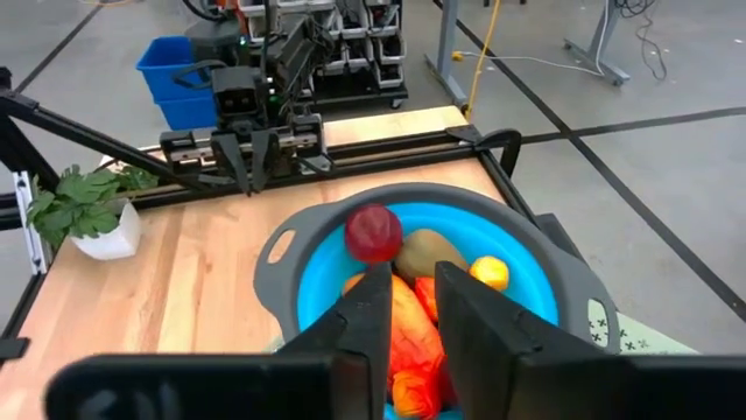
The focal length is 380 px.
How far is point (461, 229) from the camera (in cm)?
32.6
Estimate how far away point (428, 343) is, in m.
0.256
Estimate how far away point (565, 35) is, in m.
3.270
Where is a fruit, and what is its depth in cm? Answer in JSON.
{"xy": [374, 235], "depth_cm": 29.2}
